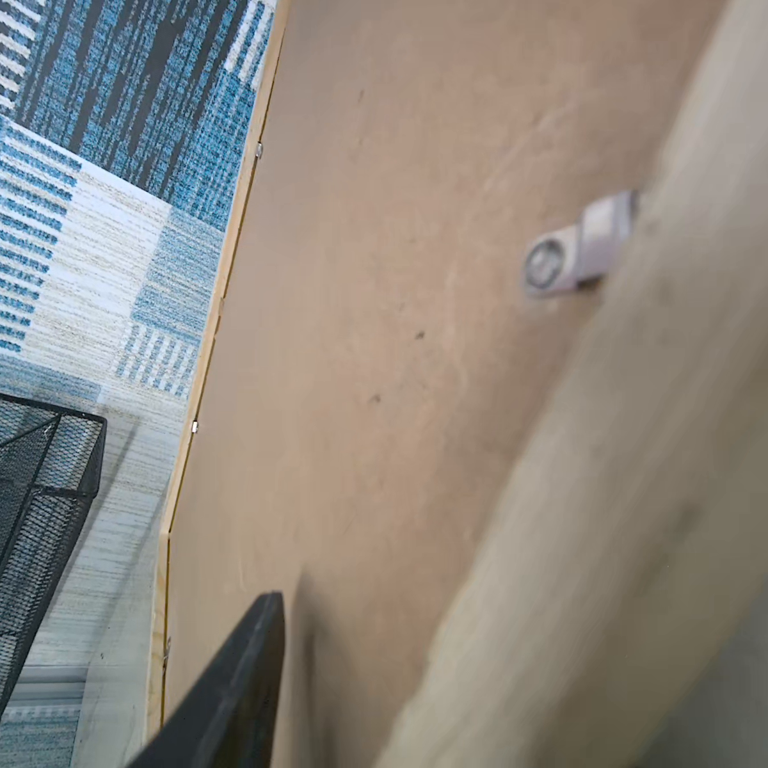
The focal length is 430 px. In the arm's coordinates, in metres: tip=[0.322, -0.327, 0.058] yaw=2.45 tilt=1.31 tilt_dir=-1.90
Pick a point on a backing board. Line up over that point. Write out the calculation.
Backing board: pixel (386, 333)
Spot straight below the gripper: (374, 619)
Offset right in the image ≈ 0.034 m
Offset up in the image ≈ 0.042 m
Image right, in the arm's axes = (cos(yaw), sin(yaw)) = (cos(2.45), sin(2.45)) = (-0.770, 0.638)
Image up, in the arm's axes = (-sin(yaw), cos(yaw)) = (-0.638, -0.770)
Move = offset right × image right + offset up × image up = 0.034 × (-0.770, 0.638) + 0.042 × (-0.638, -0.770) = (-0.053, -0.011) m
New position = tip + move = (0.322, -0.327) + (-0.053, -0.011) = (0.269, -0.338) m
Distance to move = √((-0.053)² + (-0.011)²) = 0.054 m
Already lined up (within 0.02 m)? 0.054 ≥ 0.02, so no
